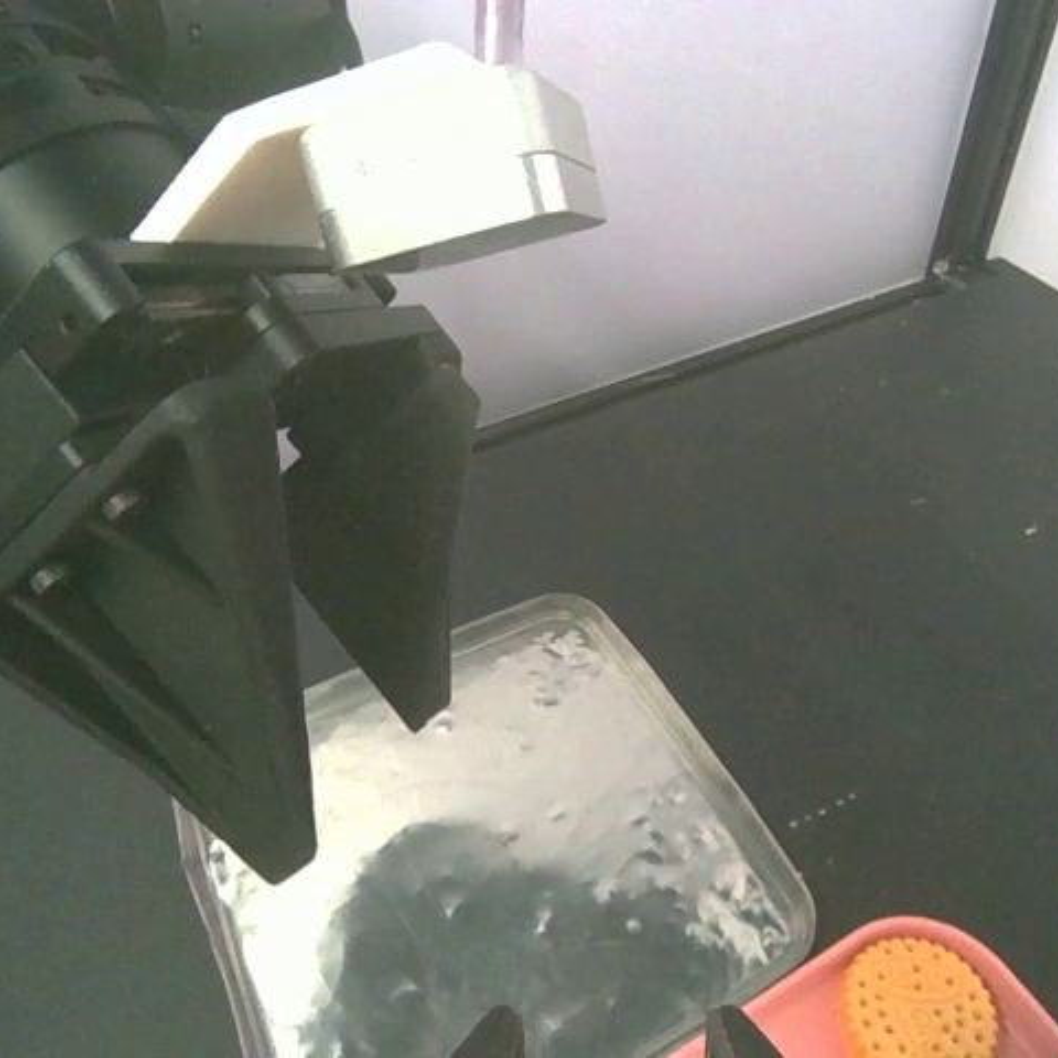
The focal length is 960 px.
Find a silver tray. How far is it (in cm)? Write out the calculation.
Pixel: (554, 876)
Opposite edges: (222, 973), (727, 774)
Size in the image = sqrt((727 - 222)**2 + (973 - 774)**2) = 543 px
True size ~ 18.8 cm
Depth = focal length * true size / size in the image = 960 * 18.8 / 543 = 33.2 cm
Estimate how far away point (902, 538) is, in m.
0.464
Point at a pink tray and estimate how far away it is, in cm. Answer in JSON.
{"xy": [794, 1008], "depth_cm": 30.4}
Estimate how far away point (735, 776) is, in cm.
37.1
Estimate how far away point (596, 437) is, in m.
0.521
